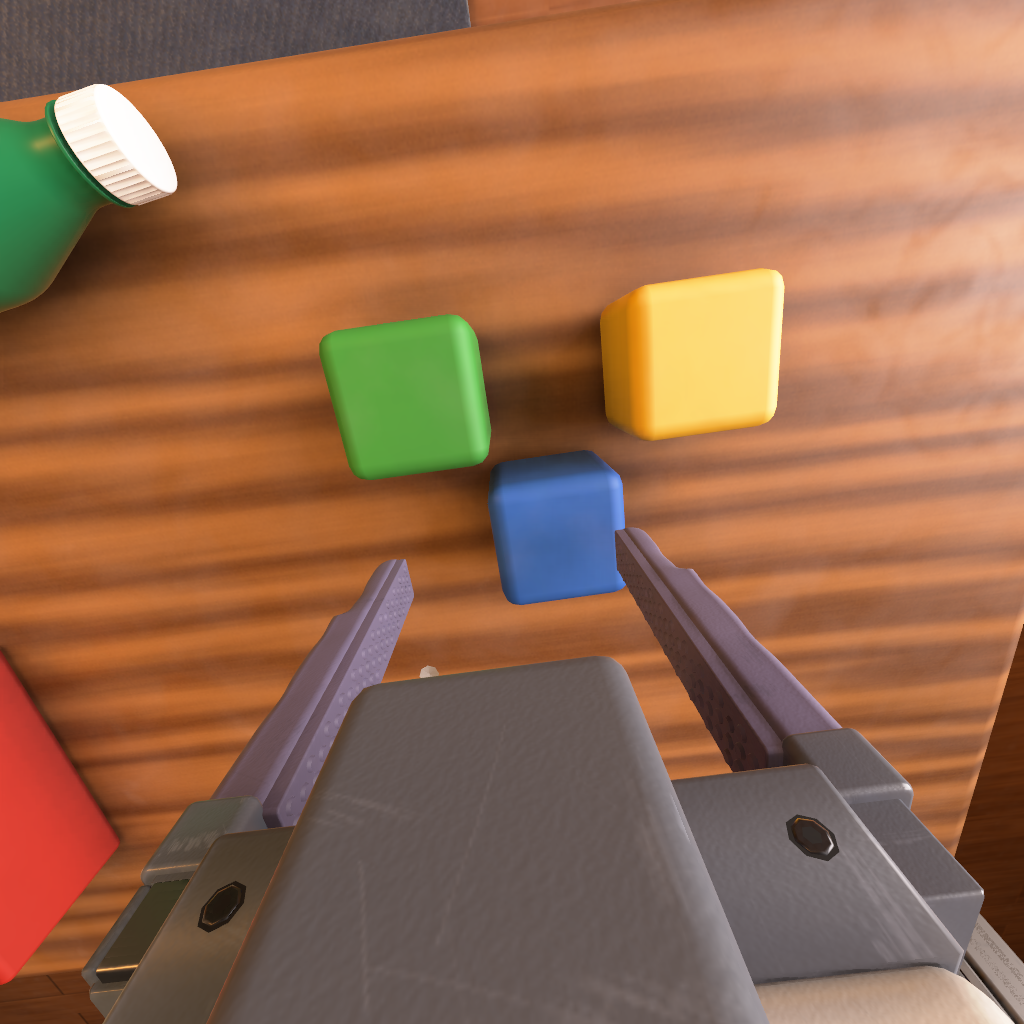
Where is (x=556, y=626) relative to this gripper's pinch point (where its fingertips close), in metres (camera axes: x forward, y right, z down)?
(0.103, 0.028, 0.053)

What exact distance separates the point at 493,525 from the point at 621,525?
5.6 centimetres

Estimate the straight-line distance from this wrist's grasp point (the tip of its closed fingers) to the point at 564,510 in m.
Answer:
0.03

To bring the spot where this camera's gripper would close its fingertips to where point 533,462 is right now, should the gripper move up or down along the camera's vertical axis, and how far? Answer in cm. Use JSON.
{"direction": "up", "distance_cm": 4.5}

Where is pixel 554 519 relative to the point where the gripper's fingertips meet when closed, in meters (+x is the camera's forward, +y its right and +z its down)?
(0.016, 0.018, -0.017)

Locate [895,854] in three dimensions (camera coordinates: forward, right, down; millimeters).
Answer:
(54, 48, 43)

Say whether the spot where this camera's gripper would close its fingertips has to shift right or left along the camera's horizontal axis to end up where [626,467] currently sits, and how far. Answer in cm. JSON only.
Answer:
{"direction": "right", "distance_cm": 6.4}

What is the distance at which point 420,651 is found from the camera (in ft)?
0.90

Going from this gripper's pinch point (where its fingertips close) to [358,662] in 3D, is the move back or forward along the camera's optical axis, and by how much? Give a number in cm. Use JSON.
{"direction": "back", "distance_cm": 5.7}

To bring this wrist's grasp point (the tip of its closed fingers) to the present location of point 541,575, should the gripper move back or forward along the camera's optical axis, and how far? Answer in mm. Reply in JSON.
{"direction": "forward", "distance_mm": 24}

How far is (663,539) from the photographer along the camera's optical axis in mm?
253

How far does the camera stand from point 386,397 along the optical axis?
165mm

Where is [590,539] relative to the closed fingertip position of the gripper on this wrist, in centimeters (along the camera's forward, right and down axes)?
(1.9, 3.4, -0.8)

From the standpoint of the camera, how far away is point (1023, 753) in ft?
4.54

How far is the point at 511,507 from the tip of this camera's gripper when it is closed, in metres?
0.03

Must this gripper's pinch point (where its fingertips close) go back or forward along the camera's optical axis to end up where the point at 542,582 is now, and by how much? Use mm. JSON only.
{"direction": "forward", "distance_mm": 25}

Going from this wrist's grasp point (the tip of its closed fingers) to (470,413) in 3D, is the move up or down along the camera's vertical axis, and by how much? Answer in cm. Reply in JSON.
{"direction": "up", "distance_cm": 5.9}

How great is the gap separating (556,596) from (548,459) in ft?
0.23

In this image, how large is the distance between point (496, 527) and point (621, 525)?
0.06 metres

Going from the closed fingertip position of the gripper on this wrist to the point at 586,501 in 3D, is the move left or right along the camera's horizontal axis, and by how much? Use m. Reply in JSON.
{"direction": "right", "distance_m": 0.032}
